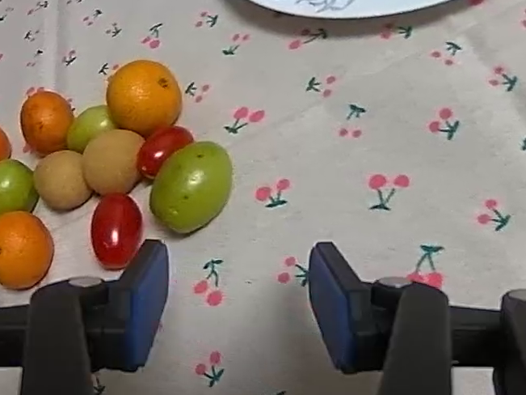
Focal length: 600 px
If I stand where the camera is, which way do I move my hand to go from the green fruit at pixel (194,181) to the orange at pixel (14,243), left or right? -> left
If the green fruit at pixel (194,181) were spun around to face directly away from the orange at pixel (14,243), which side of the picture would it be facing, left or right? -> right
